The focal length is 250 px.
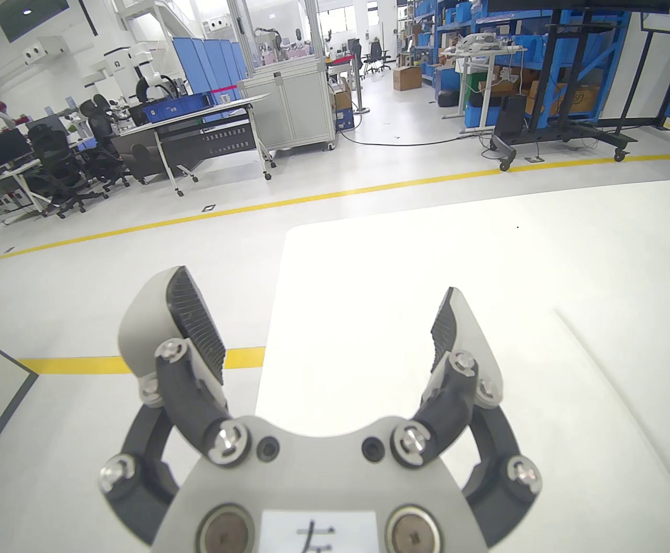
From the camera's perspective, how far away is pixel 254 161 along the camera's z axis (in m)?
3.231

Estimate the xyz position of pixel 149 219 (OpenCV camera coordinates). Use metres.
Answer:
(-1.792, -0.587, 2.489)

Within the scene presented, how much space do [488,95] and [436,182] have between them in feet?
4.185

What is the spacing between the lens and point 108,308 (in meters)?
1.602

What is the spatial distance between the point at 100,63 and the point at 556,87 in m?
4.970

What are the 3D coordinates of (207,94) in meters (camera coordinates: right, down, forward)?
(-1.135, -1.757, 2.314)

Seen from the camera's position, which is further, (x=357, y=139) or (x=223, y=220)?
(x=357, y=139)

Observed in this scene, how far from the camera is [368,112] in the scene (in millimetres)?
4067

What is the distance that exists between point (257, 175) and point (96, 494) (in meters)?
2.811

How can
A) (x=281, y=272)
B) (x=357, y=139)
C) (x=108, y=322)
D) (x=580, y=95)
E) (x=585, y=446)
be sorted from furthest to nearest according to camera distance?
(x=357, y=139) > (x=580, y=95) > (x=108, y=322) > (x=281, y=272) > (x=585, y=446)

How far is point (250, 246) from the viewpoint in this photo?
1828mm

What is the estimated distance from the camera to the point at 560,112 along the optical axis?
1932 millimetres

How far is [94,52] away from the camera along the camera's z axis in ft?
11.662

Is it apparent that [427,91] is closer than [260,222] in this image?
No

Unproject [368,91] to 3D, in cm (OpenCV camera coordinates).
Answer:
(94.7, -399.7, 525.4)

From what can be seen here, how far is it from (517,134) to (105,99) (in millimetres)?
4752

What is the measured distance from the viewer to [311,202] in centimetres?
212.7

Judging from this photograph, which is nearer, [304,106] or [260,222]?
[260,222]

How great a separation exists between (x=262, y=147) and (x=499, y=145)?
2346mm

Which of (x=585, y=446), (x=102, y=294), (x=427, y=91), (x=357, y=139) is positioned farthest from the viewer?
(x=427, y=91)

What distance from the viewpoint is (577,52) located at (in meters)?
1.580

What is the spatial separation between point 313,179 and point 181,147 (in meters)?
1.504

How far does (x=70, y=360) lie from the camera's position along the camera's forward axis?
4.343 ft
